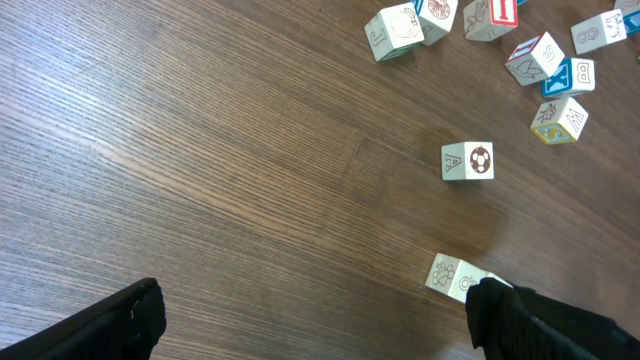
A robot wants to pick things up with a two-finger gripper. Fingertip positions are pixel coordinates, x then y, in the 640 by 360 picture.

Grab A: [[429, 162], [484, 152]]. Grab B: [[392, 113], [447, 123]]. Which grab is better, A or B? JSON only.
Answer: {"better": "A", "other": "misses"}

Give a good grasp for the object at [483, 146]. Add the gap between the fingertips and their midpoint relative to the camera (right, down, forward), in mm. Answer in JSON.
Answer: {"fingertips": [[433, 124], [473, 205]], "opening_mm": 81, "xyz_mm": [116, -13, 281]}

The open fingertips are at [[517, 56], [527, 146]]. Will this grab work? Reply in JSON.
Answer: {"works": false, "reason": "finger_hits_object"}

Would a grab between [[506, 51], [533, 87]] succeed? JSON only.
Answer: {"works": true}

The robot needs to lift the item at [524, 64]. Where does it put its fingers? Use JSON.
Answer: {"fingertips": [[507, 41], [540, 83]]}

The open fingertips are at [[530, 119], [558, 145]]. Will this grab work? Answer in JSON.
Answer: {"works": true}

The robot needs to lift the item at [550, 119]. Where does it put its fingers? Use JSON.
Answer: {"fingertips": [[533, 95], [558, 153]]}

